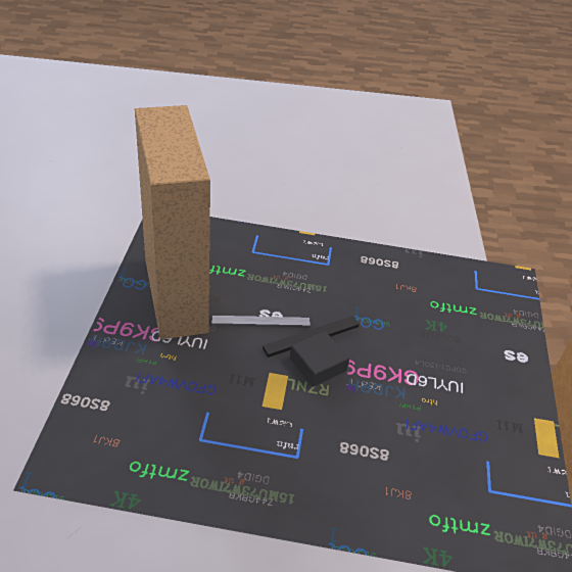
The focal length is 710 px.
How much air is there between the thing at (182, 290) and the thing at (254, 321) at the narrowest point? Approximately 0.5 centimetres.
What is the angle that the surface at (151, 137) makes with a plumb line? Approximately 90°.
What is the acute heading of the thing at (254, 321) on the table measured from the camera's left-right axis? Approximately 3°.
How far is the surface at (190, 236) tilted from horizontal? Approximately 90°.
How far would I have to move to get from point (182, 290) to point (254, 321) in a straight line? Approximately 8.4 centimetres.
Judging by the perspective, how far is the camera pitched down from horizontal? Approximately 44°.
